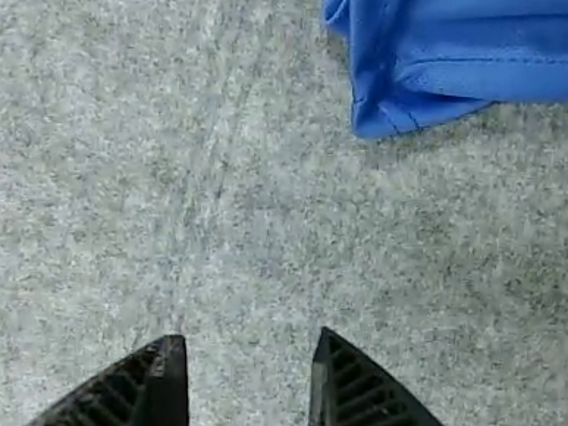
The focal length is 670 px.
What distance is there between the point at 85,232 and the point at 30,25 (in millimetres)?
76

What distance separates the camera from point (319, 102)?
223mm

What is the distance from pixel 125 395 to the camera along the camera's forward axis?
0.361 ft

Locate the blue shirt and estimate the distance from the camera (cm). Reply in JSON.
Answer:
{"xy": [520, 3], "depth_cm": 19.2}

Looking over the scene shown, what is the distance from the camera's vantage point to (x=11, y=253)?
0.229 metres

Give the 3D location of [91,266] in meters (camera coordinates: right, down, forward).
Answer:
(-0.067, 0.019, 0.226)

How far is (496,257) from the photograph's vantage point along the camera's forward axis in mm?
218

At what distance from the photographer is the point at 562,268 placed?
0.710 ft

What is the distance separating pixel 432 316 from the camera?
0.218m

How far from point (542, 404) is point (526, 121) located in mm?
88

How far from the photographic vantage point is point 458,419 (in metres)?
0.216

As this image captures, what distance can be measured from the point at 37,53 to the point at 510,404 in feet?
0.641

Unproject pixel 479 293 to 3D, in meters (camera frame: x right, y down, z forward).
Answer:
(0.061, 0.025, 0.217)

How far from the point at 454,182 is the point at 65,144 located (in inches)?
5.15

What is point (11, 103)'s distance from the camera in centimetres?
23.0
